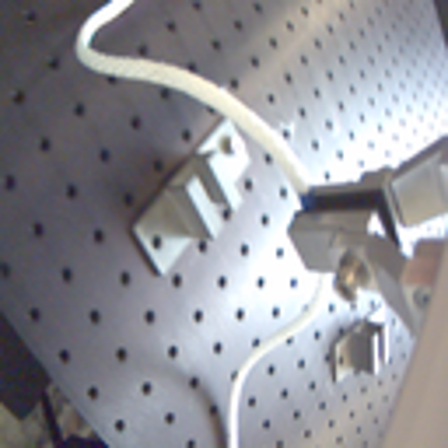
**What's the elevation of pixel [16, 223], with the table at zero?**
0 millimeters

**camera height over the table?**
203 millimeters

